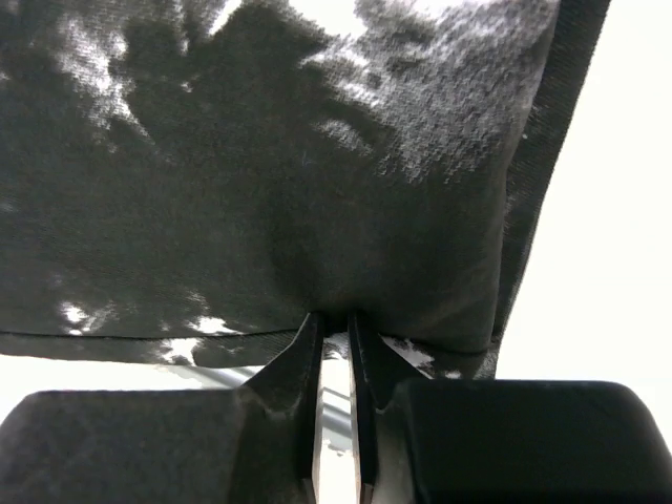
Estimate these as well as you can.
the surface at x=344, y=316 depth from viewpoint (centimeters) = 13.9
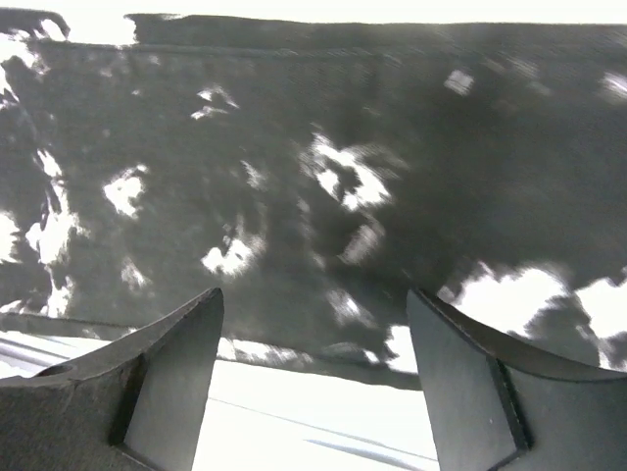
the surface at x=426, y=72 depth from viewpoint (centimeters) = 14.0
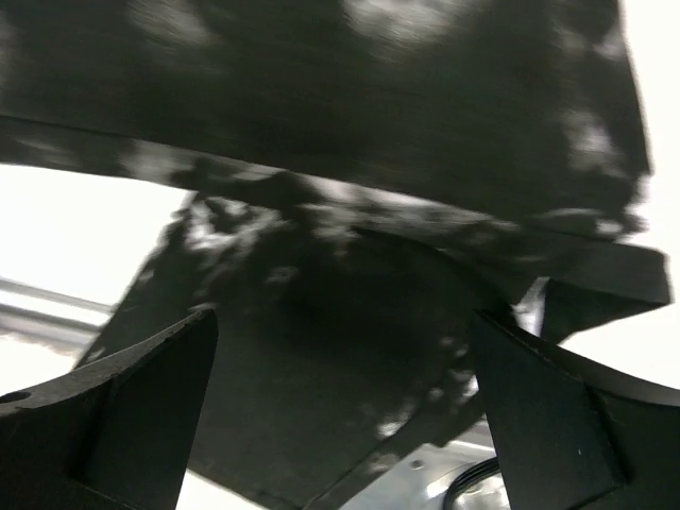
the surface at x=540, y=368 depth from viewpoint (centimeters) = 9.4
